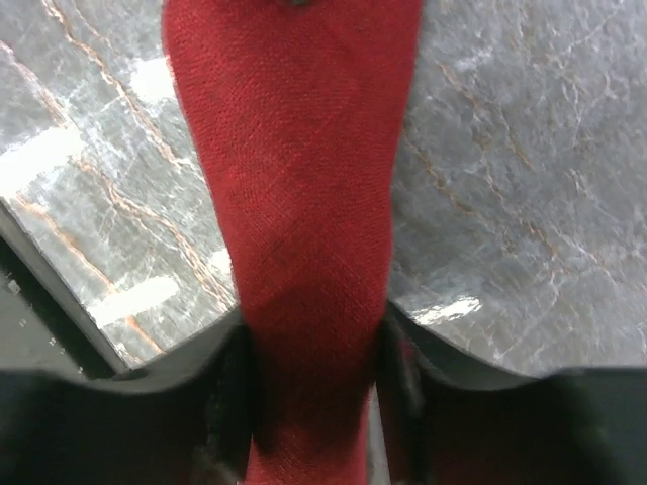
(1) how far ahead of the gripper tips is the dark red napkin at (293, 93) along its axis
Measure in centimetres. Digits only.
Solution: 1.3
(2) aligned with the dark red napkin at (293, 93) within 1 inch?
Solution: no
